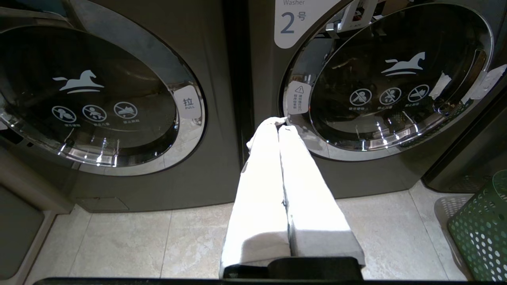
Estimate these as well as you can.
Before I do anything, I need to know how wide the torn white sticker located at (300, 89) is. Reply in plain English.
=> Side to side, the width of the torn white sticker located at (300, 89) is about 2.2 inches.
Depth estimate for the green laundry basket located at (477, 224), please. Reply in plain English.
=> From the viewpoint of this photo, the green laundry basket located at (477, 224) is 32.2 inches away.
